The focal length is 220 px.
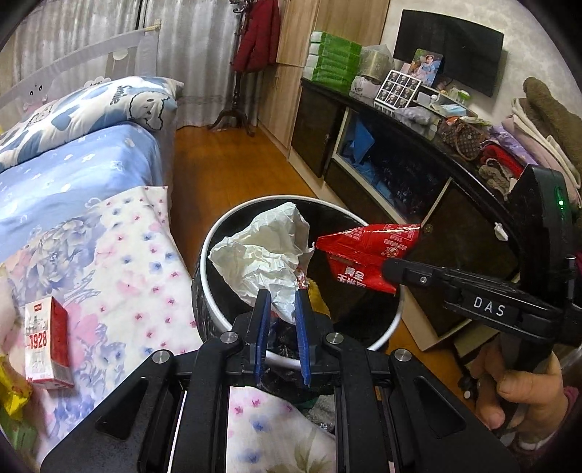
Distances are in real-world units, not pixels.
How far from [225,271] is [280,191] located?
1.261 metres

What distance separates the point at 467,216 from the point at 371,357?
2.274 feet

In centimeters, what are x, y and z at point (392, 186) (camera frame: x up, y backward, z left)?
(21.7, -82.1, -46.0)

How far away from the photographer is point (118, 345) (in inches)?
5.68

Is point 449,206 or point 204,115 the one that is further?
point 204,115

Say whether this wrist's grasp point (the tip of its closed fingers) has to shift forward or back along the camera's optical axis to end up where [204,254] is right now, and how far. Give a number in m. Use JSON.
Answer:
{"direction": "forward", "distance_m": 0.059}

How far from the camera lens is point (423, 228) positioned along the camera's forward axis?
67.1 cm

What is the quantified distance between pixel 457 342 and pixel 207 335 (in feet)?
3.470

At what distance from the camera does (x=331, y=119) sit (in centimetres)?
101.0

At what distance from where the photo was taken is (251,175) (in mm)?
1432

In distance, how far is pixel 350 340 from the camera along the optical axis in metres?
0.076

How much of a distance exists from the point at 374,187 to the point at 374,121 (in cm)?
29.1

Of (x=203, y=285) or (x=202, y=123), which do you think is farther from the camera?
(x=202, y=123)

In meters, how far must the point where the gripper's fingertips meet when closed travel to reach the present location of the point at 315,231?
0.181

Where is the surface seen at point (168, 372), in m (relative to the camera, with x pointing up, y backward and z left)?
(-0.046, -0.060, 0.038)

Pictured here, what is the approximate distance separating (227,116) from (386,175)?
1.707 meters

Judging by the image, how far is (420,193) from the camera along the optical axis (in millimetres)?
686

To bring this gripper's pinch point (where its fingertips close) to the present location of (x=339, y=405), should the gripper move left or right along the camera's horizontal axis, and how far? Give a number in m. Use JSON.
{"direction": "right", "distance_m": 0.018}

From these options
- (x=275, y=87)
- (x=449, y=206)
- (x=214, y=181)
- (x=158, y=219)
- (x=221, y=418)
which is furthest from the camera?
(x=275, y=87)

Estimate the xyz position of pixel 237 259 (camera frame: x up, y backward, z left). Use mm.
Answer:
(-12, -126, 24)

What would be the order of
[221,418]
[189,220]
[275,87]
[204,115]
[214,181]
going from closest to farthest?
[221,418] < [189,220] < [214,181] < [275,87] < [204,115]

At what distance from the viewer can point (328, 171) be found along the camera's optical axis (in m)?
1.168

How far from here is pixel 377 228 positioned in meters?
0.165

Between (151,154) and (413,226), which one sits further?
(151,154)

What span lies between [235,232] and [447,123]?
1038mm

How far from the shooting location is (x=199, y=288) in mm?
188

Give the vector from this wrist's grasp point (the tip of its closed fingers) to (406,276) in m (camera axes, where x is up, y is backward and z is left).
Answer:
(0.008, -0.012, -0.092)
